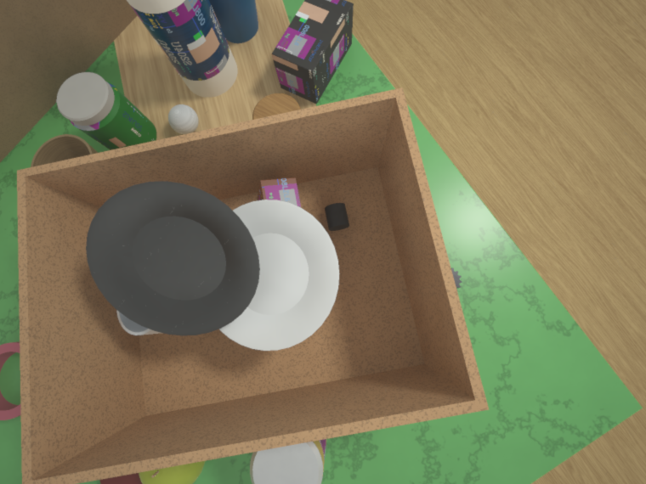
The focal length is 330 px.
How far away does pixel 503,170 sit from the point where this was shot? (Unit: inches) Number only.
53.9

How far back from the lens is the ball at 183,119? (Unit: inches) Number only.
18.9

Where along the depth axis is the box at 314,45, counting from the camera? (Unit: inches) Number only.
17.7

Depth to the jar at 103,112, please. (Unit: inches) Number only.
16.2

Give an estimate of the distance between the box at 314,45 and the plate at 172,258. (Unit: inches) Number only.
13.4

